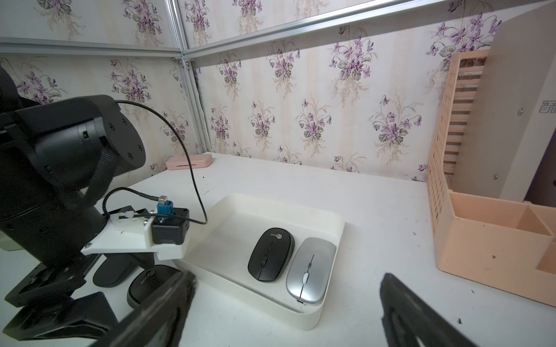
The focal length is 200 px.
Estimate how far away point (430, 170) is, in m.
0.475
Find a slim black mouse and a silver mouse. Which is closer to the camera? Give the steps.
Slim black mouse: at (271, 254), depth ≈ 31.0 cm
Silver mouse: at (307, 277), depth ≈ 27.4 cm
Depths: 27.4 < 31.0
Answer: silver mouse
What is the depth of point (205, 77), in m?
0.800
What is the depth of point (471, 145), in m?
0.379
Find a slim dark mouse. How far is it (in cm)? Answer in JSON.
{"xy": [151, 278], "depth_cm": 30.0}
